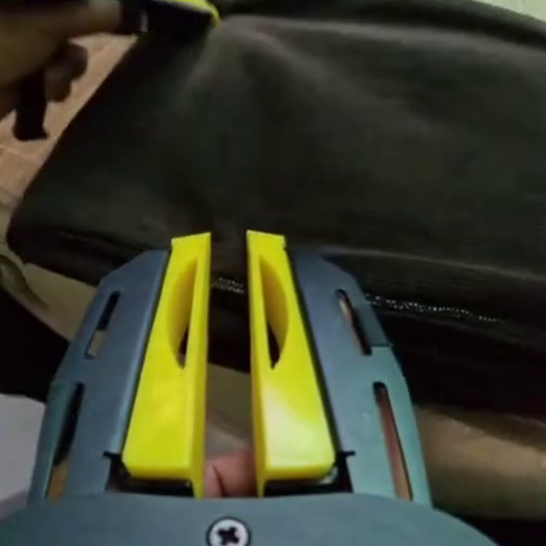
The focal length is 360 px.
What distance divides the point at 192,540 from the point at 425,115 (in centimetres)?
25.4

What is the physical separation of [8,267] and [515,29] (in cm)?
50.4

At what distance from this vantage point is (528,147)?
19.9 centimetres

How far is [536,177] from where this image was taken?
19.1cm

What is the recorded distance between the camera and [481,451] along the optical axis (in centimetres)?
19.9

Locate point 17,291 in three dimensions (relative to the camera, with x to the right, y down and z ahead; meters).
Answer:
(-0.252, 0.020, 0.307)

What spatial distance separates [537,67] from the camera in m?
0.21

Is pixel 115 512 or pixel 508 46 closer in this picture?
pixel 115 512

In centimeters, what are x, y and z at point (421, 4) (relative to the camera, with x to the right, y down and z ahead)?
(13.0, -22.1, 24.4)

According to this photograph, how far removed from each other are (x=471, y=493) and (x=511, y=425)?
0.06 m

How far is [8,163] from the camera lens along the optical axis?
27.8 centimetres

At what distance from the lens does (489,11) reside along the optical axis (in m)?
0.23

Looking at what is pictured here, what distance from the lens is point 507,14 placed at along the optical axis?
0.23 metres

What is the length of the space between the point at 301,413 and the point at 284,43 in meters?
0.27

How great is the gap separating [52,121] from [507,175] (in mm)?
366

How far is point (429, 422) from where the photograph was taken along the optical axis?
0.669ft

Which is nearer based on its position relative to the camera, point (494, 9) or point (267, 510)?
point (267, 510)

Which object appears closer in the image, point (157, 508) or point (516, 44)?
point (157, 508)

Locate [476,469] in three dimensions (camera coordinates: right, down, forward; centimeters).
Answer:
(13.5, 12.7, 20.1)

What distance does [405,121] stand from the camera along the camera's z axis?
0.22 metres
